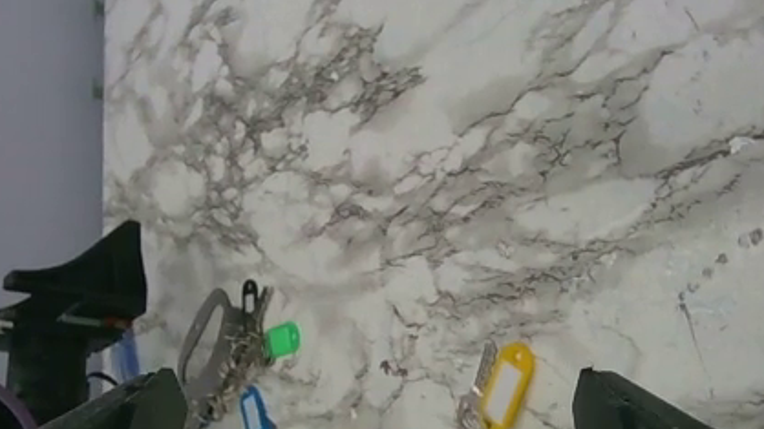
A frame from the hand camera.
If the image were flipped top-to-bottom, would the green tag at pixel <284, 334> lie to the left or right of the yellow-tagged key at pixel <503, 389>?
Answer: left
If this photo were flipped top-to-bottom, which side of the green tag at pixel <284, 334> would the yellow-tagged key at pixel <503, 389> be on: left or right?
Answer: right
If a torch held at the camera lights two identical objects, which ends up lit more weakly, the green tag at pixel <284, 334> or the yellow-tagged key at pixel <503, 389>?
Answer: the green tag
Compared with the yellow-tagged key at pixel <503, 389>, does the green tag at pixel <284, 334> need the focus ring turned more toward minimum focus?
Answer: no
